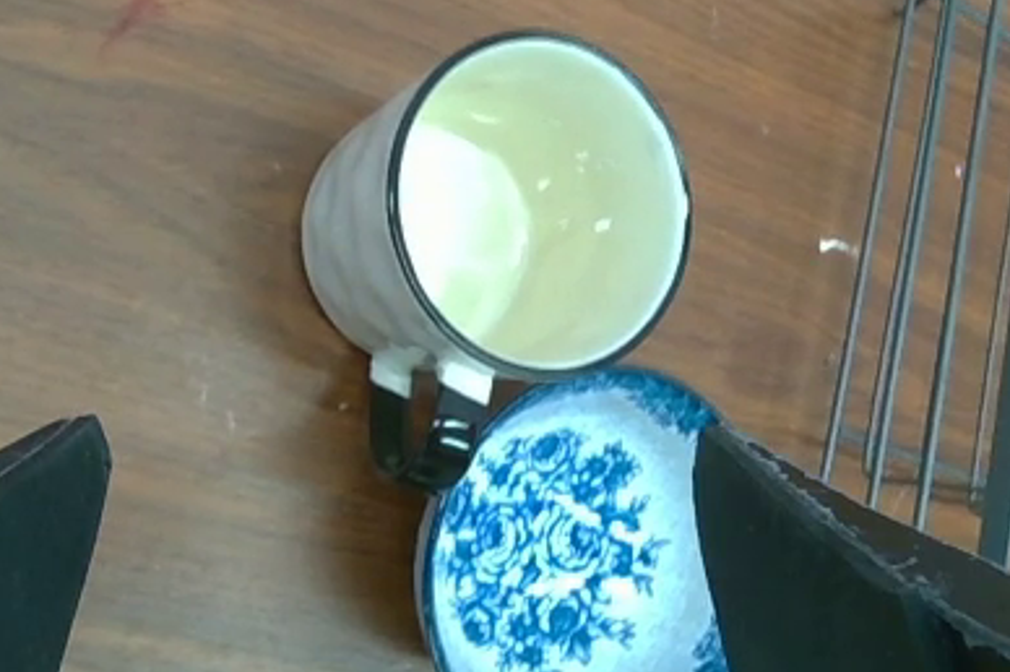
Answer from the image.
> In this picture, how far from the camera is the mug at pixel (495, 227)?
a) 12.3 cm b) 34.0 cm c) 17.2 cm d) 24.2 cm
b
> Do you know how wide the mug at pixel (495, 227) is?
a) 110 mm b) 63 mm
a
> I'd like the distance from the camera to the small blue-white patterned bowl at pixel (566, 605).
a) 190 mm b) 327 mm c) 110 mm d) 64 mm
b
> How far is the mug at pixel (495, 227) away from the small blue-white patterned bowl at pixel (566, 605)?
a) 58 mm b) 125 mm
b
